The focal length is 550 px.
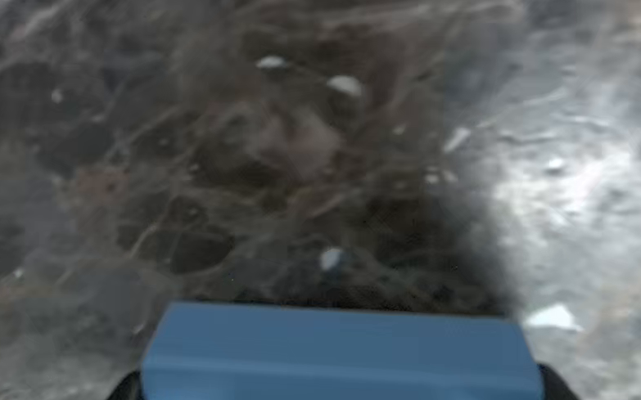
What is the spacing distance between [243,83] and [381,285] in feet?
0.14

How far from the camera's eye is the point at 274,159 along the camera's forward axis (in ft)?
0.30

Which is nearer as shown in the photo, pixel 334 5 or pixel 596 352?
pixel 334 5

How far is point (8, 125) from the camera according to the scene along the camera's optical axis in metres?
0.09

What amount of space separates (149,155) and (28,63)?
23mm

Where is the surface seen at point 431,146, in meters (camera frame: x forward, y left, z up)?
(0.090, -0.018, 0.009)

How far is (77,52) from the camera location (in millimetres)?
84

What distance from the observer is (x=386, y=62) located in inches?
3.30

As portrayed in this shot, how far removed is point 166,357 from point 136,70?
0.133 feet

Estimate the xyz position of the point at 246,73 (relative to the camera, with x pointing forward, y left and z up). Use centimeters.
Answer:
(8.5, 1.2, 1.9)

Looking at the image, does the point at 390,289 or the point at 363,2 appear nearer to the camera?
the point at 363,2

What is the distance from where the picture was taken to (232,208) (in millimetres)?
96

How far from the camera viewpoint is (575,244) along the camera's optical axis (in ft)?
0.32

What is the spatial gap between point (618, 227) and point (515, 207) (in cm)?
1.8

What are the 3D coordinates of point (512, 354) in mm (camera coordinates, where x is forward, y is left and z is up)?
(87, -28, -20)

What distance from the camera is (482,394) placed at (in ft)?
0.27

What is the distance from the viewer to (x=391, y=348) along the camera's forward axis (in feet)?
0.29

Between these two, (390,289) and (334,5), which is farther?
(390,289)

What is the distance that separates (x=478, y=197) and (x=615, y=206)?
0.02 metres

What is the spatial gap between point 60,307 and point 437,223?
0.07 meters

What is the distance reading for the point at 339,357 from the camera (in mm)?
86
